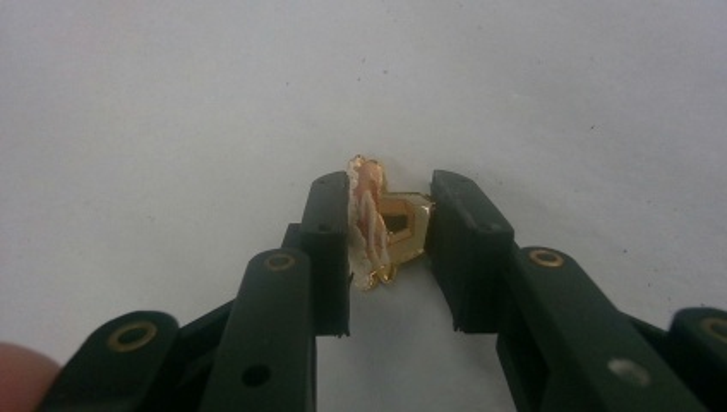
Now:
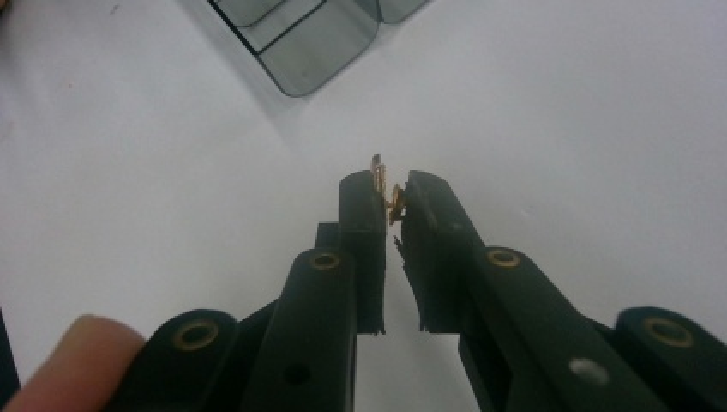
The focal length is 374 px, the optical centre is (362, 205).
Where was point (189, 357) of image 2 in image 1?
on the gripper
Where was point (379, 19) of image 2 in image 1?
out of view
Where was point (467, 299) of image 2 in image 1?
on the gripper
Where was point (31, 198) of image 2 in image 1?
out of view
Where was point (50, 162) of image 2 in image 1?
out of view
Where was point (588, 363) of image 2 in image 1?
on the gripper
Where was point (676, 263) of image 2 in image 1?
out of view
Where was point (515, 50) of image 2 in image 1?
out of view
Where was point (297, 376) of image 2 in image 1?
on the gripper
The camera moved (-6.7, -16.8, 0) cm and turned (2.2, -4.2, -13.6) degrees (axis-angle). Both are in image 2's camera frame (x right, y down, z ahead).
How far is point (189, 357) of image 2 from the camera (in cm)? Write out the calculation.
In image 1: it moves with the camera, so can't triangulate
Depth: about 5.5 cm
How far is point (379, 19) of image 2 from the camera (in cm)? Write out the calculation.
In image 1: out of view, so can't triangulate
Depth: about 18.4 cm
